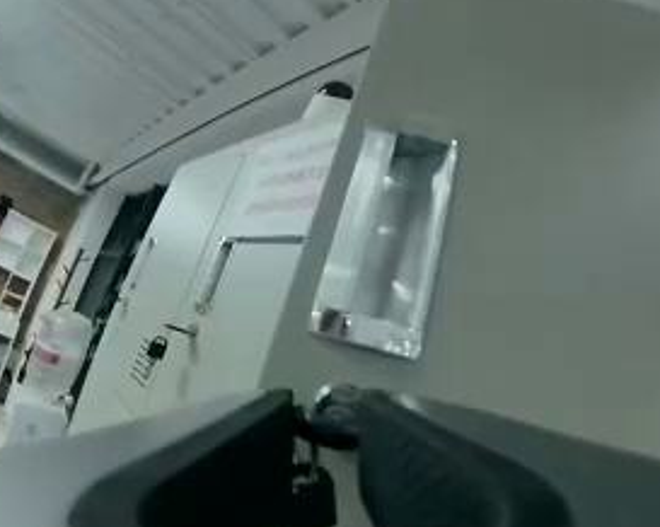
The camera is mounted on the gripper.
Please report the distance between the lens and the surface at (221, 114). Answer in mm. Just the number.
1961
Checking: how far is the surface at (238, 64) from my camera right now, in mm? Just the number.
1839
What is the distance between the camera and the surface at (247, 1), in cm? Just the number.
139.6
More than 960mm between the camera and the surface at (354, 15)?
Yes.
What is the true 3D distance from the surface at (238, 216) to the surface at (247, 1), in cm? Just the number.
149.4
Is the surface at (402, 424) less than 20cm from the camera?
Yes.
